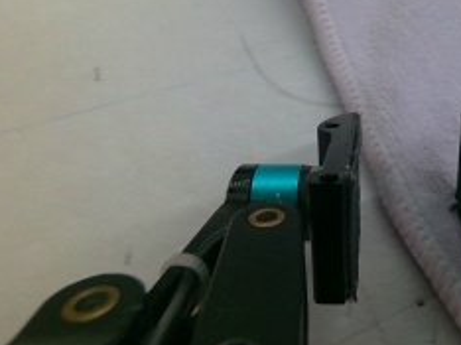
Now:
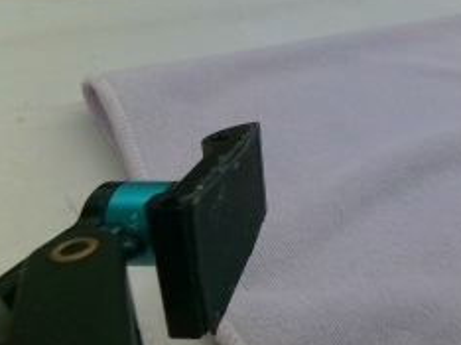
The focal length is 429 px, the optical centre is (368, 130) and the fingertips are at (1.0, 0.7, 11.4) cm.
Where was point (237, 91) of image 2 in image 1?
out of view
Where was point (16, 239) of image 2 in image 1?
[186, 79]
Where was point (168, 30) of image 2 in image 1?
out of view
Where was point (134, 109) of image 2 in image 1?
out of view
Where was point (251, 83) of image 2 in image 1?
out of view
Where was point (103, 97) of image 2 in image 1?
out of view
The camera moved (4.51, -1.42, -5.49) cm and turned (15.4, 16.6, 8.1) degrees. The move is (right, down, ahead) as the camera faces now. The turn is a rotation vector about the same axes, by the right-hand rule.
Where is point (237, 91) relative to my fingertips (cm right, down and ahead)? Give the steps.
Same point in image 1: out of view, so can't triangulate
Depth by eye ≈ 25.7 cm
Right of the camera = (x - centre x) · depth / focal length = (237 - 368) · 25.7 / 429 = -7.8 cm
Down from the camera = (y - centre y) · depth / focal length = (91 - 130) · 25.7 / 429 = -2.3 cm
Offset = (right, down, depth) - fingertips = (-7.8, -2.3, 25.7) - (1.0, 0.7, 11.4) = (-8.8, -3.0, 14.3) cm
Is that point where the fingertips would close? no
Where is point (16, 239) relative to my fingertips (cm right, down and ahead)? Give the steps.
Same point in image 1: (186, 79)
Lens distortion: small
Without the rotation = (186, 79) rotated by (-15.4, -16.6, -8.1) degrees = (11, 239)
Parallax in x = 11 - 16 = -5 px, too small to triangulate
Depth by eye ≈ 15.8 cm
Right of the camera ≈ -13.1 cm
Down from the camera ≈ 4.1 cm
Offset = (right, down, depth) - fingertips = (-13.1, 4.1, 15.8) - (1.0, 0.7, 11.4) = (-14.1, 3.4, 4.4) cm
Is that point where the fingertips would close? no
